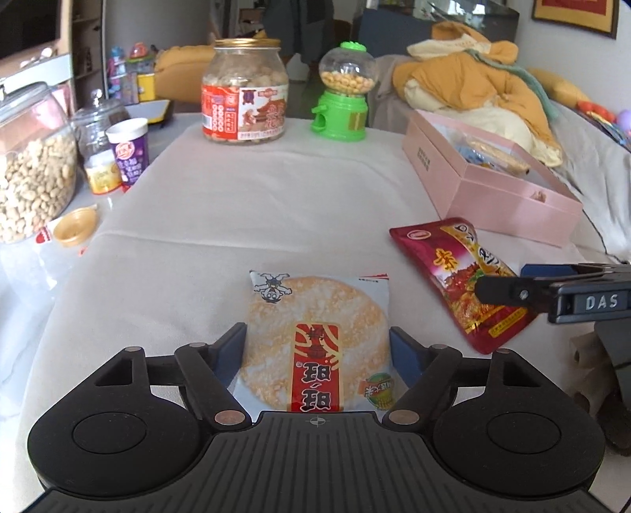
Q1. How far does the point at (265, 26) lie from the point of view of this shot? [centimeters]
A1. 104.1

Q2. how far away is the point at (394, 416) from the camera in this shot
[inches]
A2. 2.4

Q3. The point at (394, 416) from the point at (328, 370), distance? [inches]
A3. 2.6

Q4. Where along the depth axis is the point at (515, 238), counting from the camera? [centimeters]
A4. 27.6

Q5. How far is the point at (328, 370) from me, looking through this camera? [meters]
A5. 0.124

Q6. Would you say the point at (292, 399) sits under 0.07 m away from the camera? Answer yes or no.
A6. No

